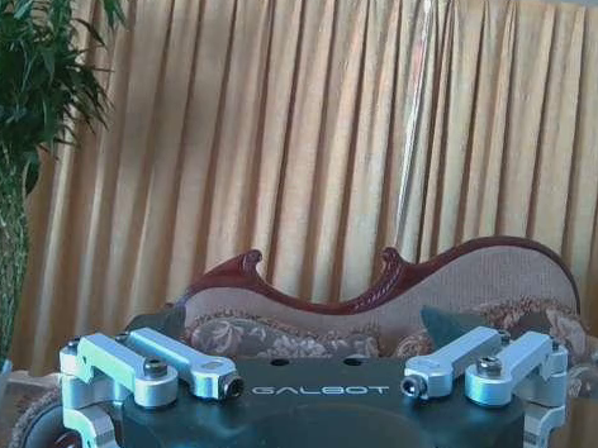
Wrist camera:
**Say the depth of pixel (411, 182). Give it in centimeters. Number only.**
261

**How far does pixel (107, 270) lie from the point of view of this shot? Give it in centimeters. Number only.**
254

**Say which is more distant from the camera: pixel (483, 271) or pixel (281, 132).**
pixel (281, 132)

